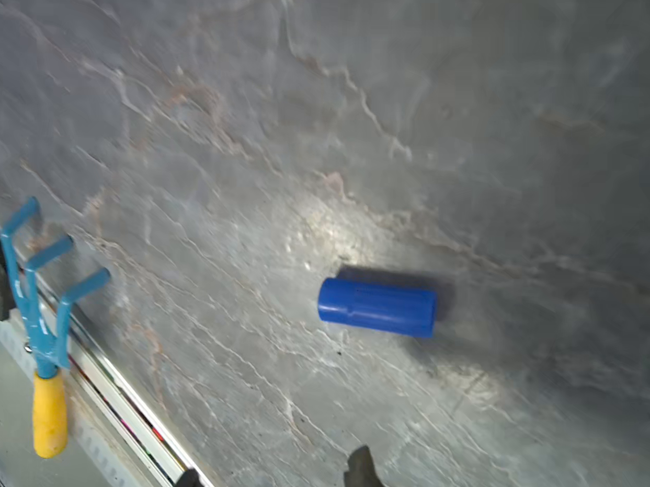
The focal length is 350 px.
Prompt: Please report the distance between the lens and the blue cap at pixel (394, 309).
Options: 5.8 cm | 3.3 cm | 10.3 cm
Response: 10.3 cm

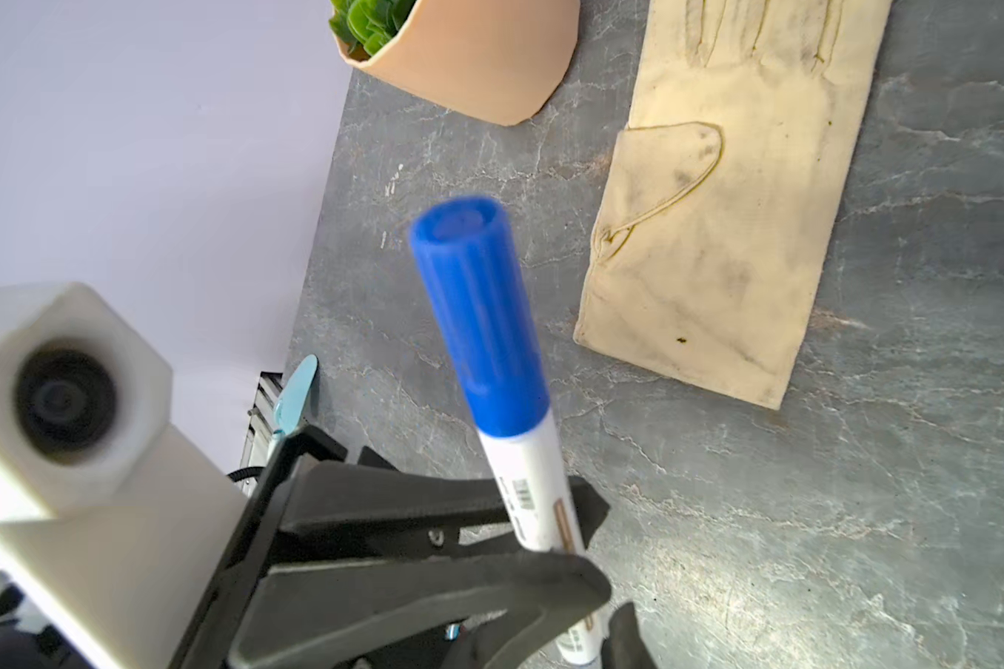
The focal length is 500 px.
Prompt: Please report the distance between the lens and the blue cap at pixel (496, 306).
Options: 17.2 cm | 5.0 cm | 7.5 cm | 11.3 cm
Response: 7.5 cm

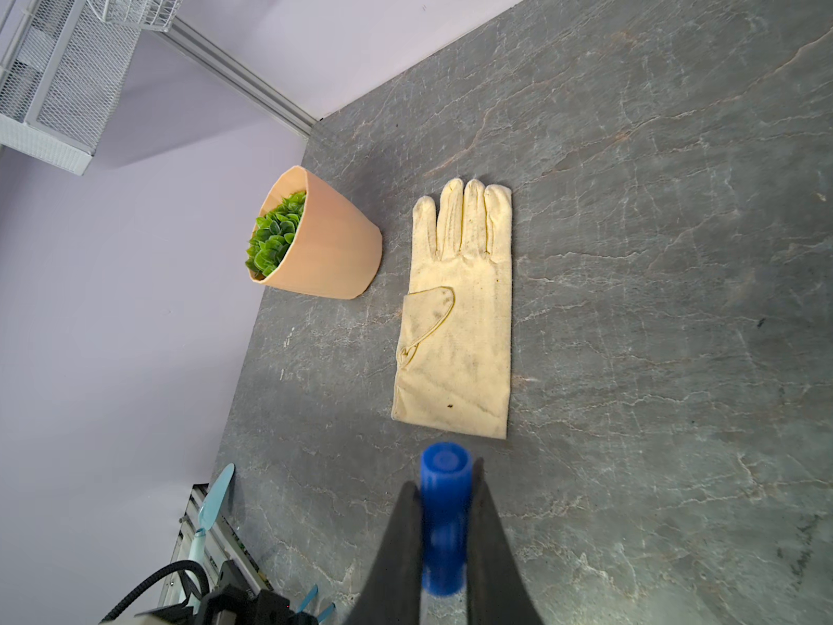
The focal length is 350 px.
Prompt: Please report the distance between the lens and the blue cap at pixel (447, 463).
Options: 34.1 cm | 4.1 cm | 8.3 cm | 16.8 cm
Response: 8.3 cm

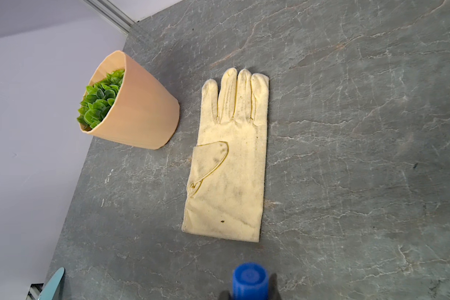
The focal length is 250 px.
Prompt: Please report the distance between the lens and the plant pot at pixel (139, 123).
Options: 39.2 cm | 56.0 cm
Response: 39.2 cm

